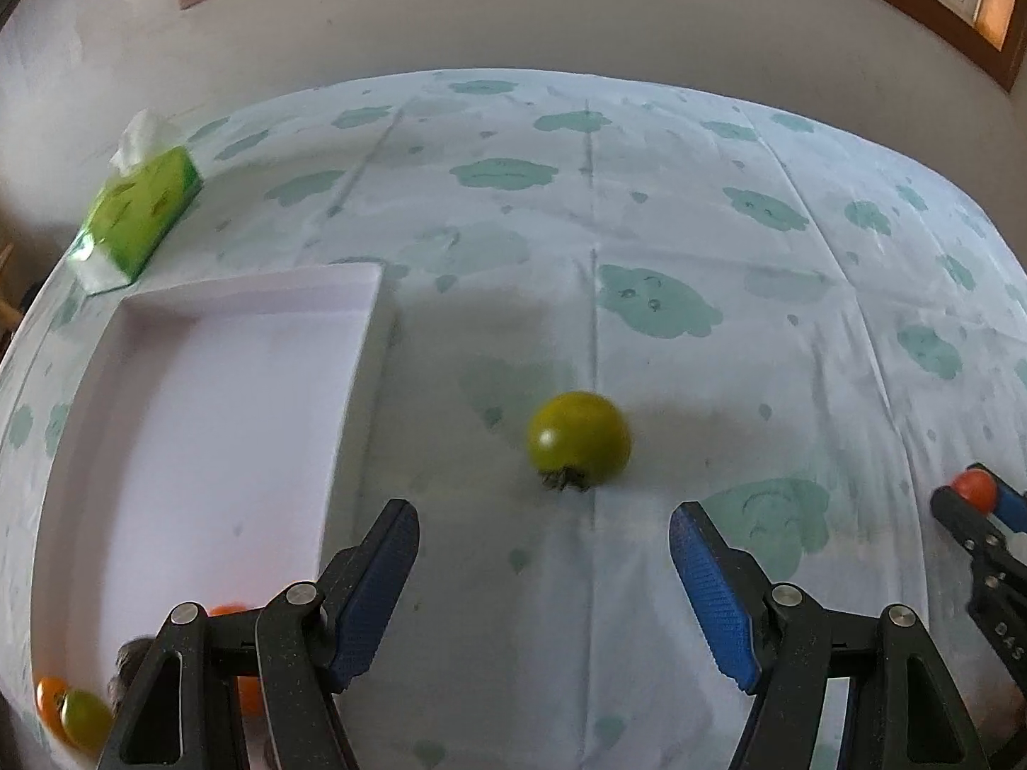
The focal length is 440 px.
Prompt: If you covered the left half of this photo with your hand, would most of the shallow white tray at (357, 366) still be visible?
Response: No.

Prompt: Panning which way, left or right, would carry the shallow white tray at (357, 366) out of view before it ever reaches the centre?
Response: Right.

